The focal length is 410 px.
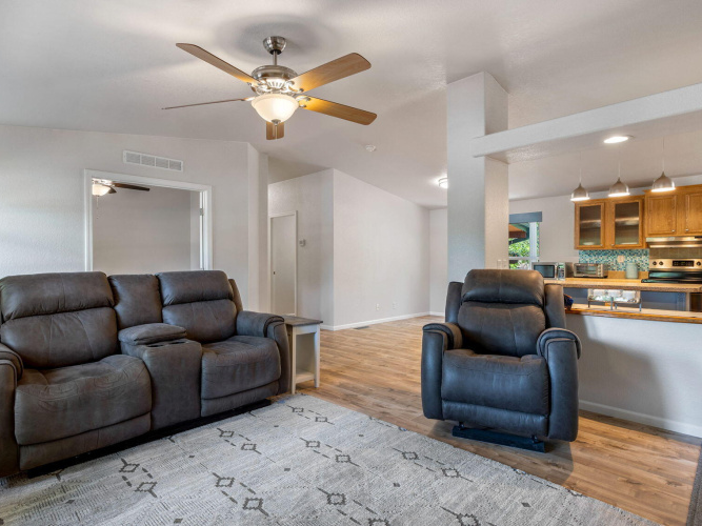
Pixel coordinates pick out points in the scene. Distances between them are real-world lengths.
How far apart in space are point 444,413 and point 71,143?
4052 millimetres

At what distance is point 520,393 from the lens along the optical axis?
2.40 meters

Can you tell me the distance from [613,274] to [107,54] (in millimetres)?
6829

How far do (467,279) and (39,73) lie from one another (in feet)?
11.1

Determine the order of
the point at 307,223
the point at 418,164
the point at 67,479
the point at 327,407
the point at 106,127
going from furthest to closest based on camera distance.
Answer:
the point at 307,223, the point at 418,164, the point at 106,127, the point at 327,407, the point at 67,479

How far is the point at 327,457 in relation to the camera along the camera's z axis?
238cm

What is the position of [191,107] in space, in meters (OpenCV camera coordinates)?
(-1.47, -1.42, 3.65)

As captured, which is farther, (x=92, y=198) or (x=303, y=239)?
(x=303, y=239)

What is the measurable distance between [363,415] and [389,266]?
476 cm

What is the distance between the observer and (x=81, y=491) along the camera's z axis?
6.52 ft

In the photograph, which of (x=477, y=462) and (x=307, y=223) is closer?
(x=477, y=462)

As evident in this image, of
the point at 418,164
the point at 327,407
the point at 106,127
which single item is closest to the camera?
the point at 327,407

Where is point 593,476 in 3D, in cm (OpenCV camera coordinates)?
(128, 114, 222)

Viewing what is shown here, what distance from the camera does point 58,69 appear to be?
2.64 meters

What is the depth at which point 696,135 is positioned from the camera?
173 inches

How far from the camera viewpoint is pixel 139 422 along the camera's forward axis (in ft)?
8.08

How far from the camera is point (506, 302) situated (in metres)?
3.06

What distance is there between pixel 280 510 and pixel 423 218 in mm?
7079

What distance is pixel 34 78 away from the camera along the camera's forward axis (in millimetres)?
2694

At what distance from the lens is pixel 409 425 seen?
113 inches

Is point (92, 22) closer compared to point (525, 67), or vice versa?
point (92, 22)

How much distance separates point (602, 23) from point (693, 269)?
4.49 metres

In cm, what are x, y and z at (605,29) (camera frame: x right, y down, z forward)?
(163, -150, 268)
